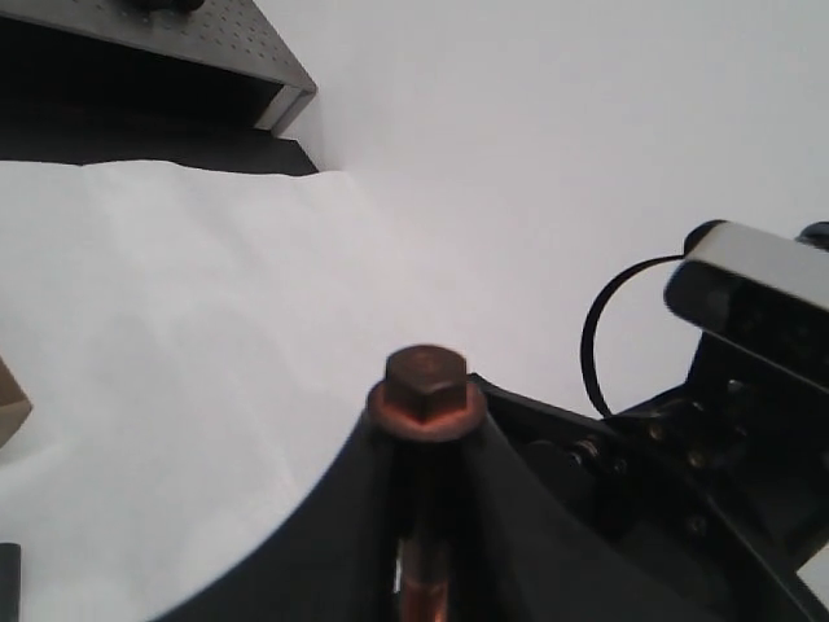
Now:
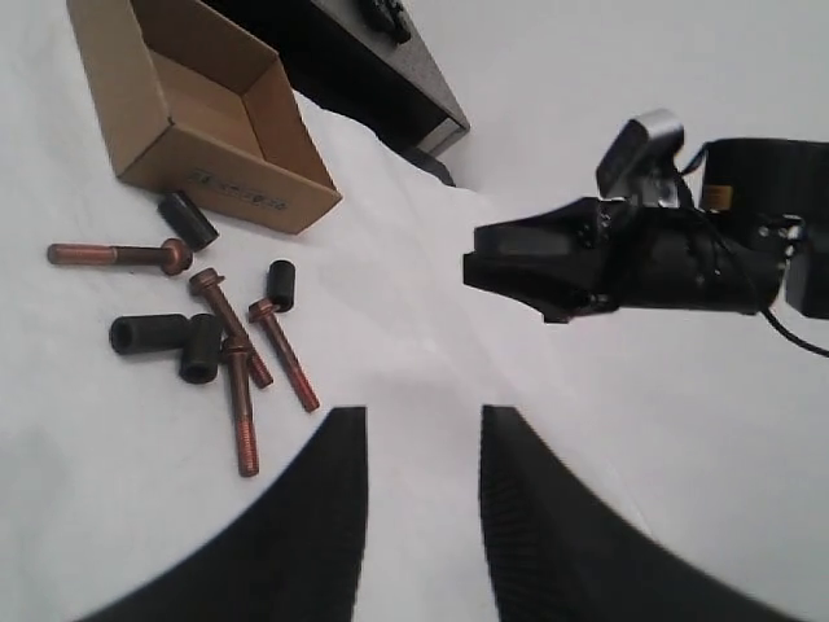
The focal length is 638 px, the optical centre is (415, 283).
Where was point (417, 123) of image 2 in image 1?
[245, 103]
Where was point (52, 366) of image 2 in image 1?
out of view
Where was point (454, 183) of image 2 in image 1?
[310, 162]
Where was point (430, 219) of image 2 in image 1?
[276, 250]
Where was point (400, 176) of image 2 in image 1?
[224, 206]
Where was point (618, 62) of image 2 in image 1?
out of view
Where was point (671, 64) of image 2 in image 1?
out of view
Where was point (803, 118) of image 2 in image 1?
[706, 46]
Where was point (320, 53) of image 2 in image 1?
[64, 70]
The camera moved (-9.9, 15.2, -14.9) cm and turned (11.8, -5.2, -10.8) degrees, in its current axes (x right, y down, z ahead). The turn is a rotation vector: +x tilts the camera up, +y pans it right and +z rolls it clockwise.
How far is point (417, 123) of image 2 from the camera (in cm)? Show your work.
In image 1: (245, 103)
Lens distortion: small
Corrected for the turn = (245, 103) rotated by (-11.8, 5.2, 10.8) degrees = (333, 219)
Shift in y = 219 - 123 = 96 px
Pixels from centre = 219 - 283 = -64 px
Depth = (focal length * move down - pixels from centre * move ahead) / shift = (638 * 15.2 - (-64) * (-14.9)) / 96 = (9697.6 - 953.6) / 96 = 8744 / 96 = 91.1 cm
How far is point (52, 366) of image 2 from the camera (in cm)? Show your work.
In image 1: out of view, so can't triangulate
Estimated depth: about 26.7 cm
